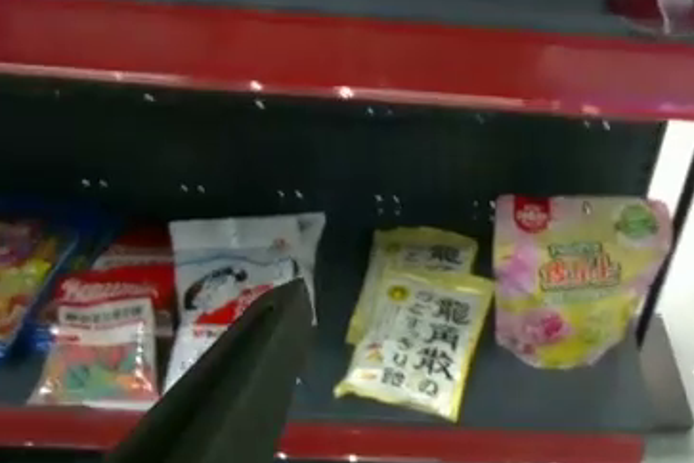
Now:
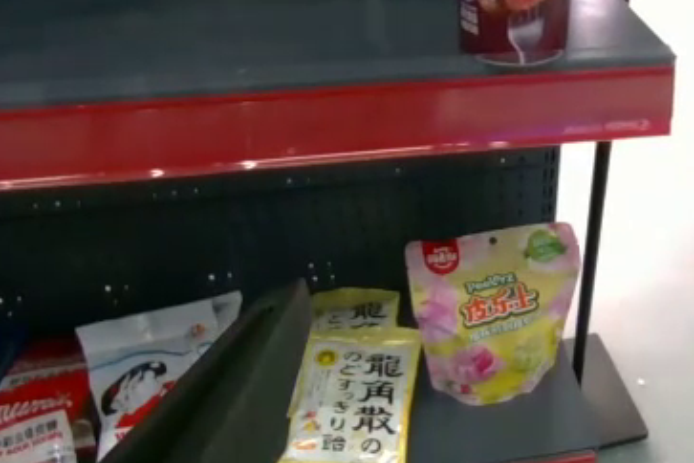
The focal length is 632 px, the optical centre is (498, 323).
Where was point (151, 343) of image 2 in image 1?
[236, 249]
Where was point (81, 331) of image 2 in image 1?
[174, 227]
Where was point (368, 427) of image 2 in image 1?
[428, 368]
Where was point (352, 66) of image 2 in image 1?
[491, 8]
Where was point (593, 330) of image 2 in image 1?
[659, 314]
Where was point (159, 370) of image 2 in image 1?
[240, 276]
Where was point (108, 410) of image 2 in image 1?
[189, 306]
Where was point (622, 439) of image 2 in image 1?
[667, 425]
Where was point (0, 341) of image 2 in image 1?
[100, 222]
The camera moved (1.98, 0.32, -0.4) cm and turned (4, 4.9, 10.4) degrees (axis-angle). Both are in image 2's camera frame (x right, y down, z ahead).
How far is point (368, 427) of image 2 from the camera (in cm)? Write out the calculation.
In image 1: (428, 368)
Lens distortion: small
With the camera's turn undone = (428, 368) rotated by (-4, -4.9, -10.4) degrees = (386, 430)
Shift in x = 386 - 368 = 18 px
Pixels from centre = 386 - 498 = -112 px
Depth = (focal length * move right - pixels from centre * move ahead) / shift = (632 * 1.98 - (-112) * (-0.4)) / 18 = (1251.36 - 44.8) / 18 = 1206.56 / 18 = 67.0 cm
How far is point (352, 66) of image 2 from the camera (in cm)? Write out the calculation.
In image 1: (491, 8)
Lens distortion: small
With the camera's turn undone = (491, 8) rotated by (-4, -4.9, -10.4) degrees = (386, 70)
Shift in x = 386 - 352 = 34 px
Pixels from centre = 386 - 498 = -112 px
Depth = (focal length * move right - pixels from centre * move ahead) / shift = (632 * 1.98 - (-112) * (-0.4)) / 34 = (1251.36 - 44.8) / 34 = 1206.56 / 34 = 35.5 cm
